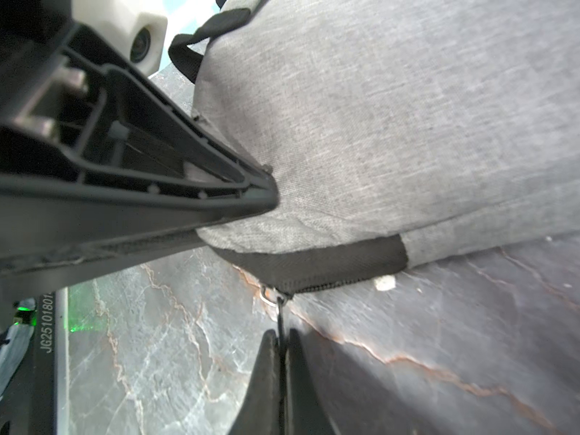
Which of the point at (x=287, y=363) and the point at (x=282, y=68) is at the front, depth-wise?
Answer: the point at (x=287, y=363)
What's the camera's distance to the point at (x=388, y=31)?
Answer: 10.8 centimetres
Distance of the point at (x=282, y=68) relative to the point at (x=287, y=363)?
Answer: 11.6 centimetres
Estimate depth: the point at (x=315, y=306).
Answer: 10.5 centimetres
Compute the depth of the point at (x=409, y=316) in camera coordinates.
Answer: 9.2 centimetres
What's the depth of the point at (x=408, y=158) in this frame?
Answer: 8.5 centimetres
